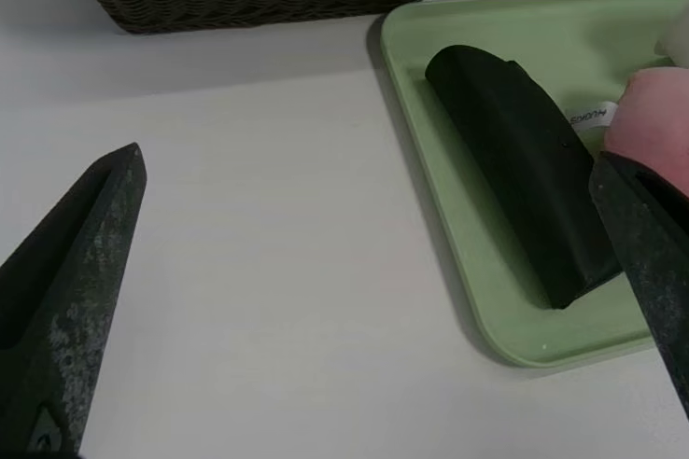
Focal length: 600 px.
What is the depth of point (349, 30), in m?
0.45
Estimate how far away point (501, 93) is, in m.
0.38
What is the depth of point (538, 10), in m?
0.47
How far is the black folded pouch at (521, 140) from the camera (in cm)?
37.1
